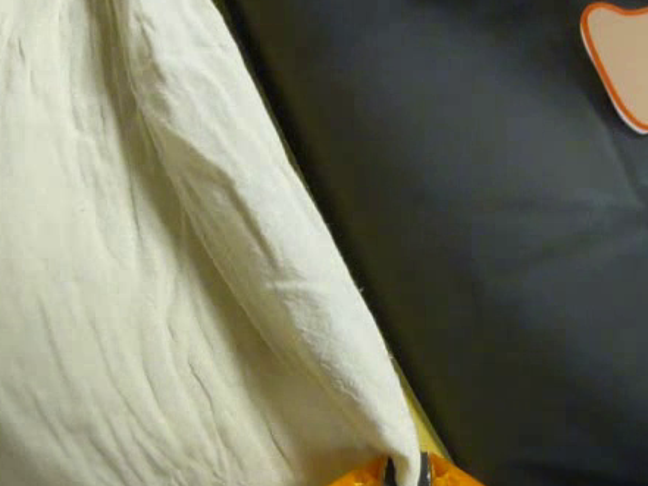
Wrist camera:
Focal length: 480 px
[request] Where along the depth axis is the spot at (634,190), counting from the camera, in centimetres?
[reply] 41.0
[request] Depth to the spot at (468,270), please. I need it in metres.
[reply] 0.481
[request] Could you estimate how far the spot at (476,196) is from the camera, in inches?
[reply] 18.6
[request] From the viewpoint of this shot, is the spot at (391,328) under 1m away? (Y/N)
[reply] Y
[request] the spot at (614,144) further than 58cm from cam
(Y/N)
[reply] N
